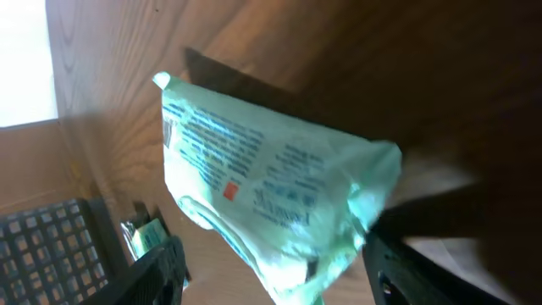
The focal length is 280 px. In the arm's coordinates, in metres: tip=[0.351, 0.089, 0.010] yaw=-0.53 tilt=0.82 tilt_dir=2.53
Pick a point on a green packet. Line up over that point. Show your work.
Green packet: pixel (271, 195)
Spot straight below the gripper: (267, 252)
Error right in the picture ≈ 0.002 m
Error up in the picture ≈ 0.023 m
Picture right, in the arm's axes = (cos(yaw), sin(yaw)) = (cos(-0.53), sin(-0.53)) = (0.863, -0.506)
Picture up, in the arm's axes = (-sin(yaw), cos(yaw)) = (0.506, 0.863)
Move = error right × picture right + error up × picture up = 0.002 × (0.863, -0.506) + 0.023 × (0.506, 0.863) = (0.013, 0.019) m
Target = tip + move = (0.351, 0.089) + (0.013, 0.019) = (0.364, 0.108) m
Length of the move = √(0.013² + 0.019²) = 0.023 m
Lined up already (within 0.02 m)? 0.023 ≥ 0.02, so no
